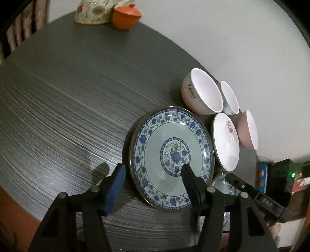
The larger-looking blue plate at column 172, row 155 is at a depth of 22.3 cm.
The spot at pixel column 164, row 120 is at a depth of 22.4 cm.
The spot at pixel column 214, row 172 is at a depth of 27.6 cm.
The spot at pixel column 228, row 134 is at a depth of 34.4 cm.
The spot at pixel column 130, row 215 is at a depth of 16.6 cm.
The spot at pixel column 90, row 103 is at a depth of 19.0 cm.
